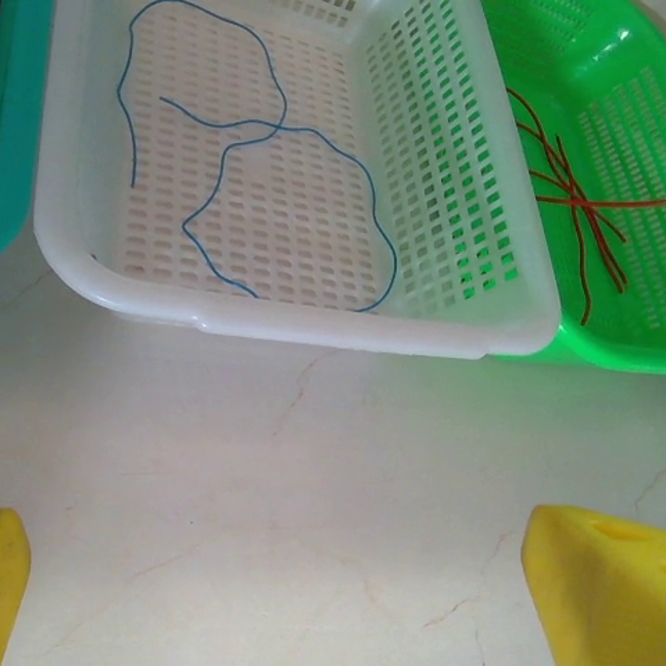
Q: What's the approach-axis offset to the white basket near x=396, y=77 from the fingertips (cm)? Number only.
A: 38.9
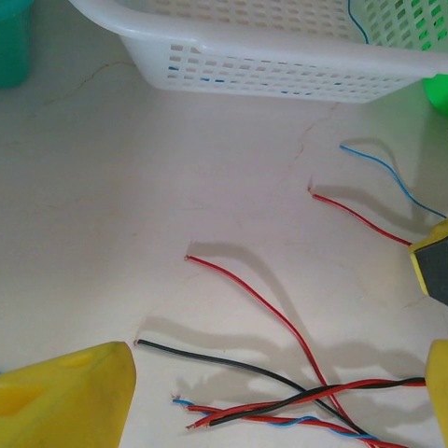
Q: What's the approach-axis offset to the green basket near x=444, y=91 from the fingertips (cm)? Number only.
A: 27.2
